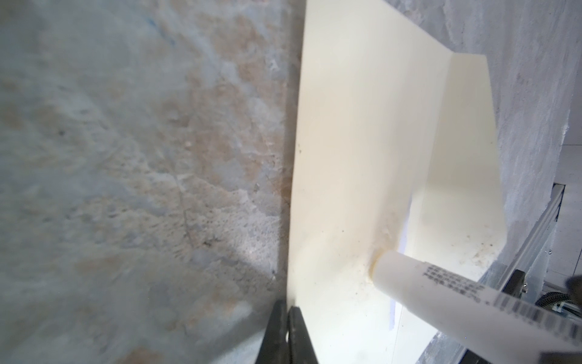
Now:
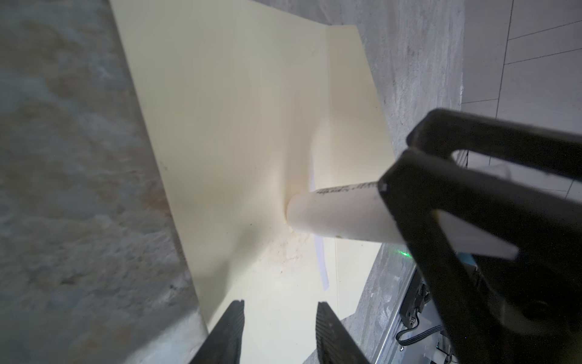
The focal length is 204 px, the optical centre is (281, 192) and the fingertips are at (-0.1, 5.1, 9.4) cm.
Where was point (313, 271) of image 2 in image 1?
[384, 307]
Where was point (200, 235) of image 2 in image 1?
[305, 231]
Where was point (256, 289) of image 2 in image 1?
[330, 299]
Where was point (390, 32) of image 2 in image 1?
[504, 56]
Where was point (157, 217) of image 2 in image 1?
[278, 202]
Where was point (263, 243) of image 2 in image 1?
[349, 255]
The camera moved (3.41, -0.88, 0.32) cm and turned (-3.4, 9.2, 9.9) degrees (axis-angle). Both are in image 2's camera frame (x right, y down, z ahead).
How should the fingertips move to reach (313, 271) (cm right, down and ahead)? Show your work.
In image 1: (384, 307)
Lens distortion: small
With the camera's turn undone = (384, 307) rotated by (3.4, -9.2, -9.9) degrees = (359, 270)
Disparity in x = 359 - 313 = 46 px
Pixels from centre = 359 - 281 = 78 px
Depth = (focal length * move right - pixels from centre * move ahead) / disparity = (204 * 3.41 - 78 * 0.32) / 46 = (695.64 - 24.96) / 46 = 670.68 / 46 = 14.6 cm
Right of the camera: about 2.3 cm
Down from the camera: about 5.2 cm
From the fingertips = (right, down, depth) - fingertips = (2.3, 5.2, 14.6) - (-0.1, 5.1, 9.4) = (2.4, 0.1, 5.2) cm
Is that point where the fingertips would close? no
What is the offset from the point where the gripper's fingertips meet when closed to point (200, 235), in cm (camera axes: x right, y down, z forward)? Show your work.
In image 1: (305, 231)
Lens distortion: small
With the camera's turn undone = (305, 231) rotated by (3.4, -9.2, -9.9) degrees = (277, 217)
Disparity in x = 277 - 200 = 77 px
Pixels from centre = 277 - 281 = -4 px
Depth = (focal length * move right - pixels from centre * move ahead) / disparity = (204 * 3.41 - (-4) * 0.32) / 77 = (695.64 - (-1.28)) / 77 = 696.92 / 77 = 9.1 cm
Right of the camera: about -3.6 cm
Down from the camera: about 1.7 cm
From the fingertips = (right, down, depth) - fingertips = (-3.6, 1.7, 9.1) - (-0.1, 5.1, 9.4) = (-3.5, -3.4, -0.3) cm
Is that point where the fingertips would close? no
